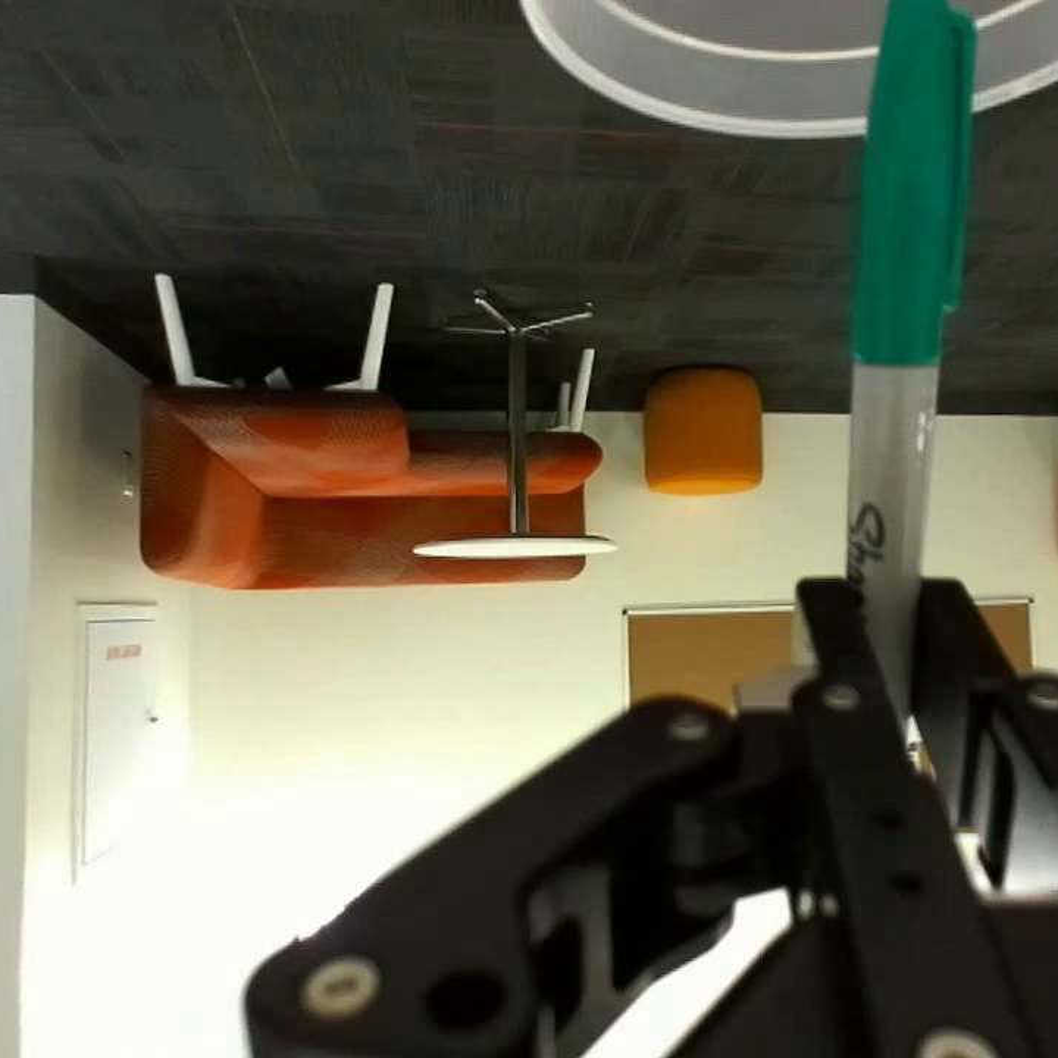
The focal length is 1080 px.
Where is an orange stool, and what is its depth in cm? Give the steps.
Pixel: (703, 398)
Opposite edges: (644, 431), (760, 431)
Apparent span = 760 - 644 = 116 px
True span: about 46.0 cm
Depth = focal length * true span / apparent span = 1080 * 46.0 / 116 = 428.3 cm
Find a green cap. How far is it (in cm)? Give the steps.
Pixel: (911, 229)
Opposite edges: (861, 179), (967, 186)
Apparent span = sqrt((967 - 861)^2 + (186 - 179)^2) = 106 px
True span: about 1.4 cm
Depth = focal length * true span / apparent span = 1080 * 1.4 / 106 = 14.3 cm
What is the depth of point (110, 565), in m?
3.24
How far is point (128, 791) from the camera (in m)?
3.34
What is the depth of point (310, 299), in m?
3.11
